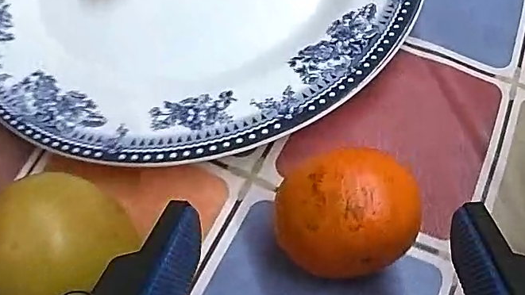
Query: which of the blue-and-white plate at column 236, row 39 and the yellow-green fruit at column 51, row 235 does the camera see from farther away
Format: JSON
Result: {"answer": "blue-and-white plate"}
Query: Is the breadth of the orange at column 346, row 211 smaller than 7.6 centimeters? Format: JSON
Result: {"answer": true}
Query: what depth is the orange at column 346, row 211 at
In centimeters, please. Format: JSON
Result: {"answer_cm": 11.8}
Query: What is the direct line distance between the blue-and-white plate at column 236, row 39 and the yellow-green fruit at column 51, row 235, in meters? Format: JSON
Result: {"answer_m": 0.105}
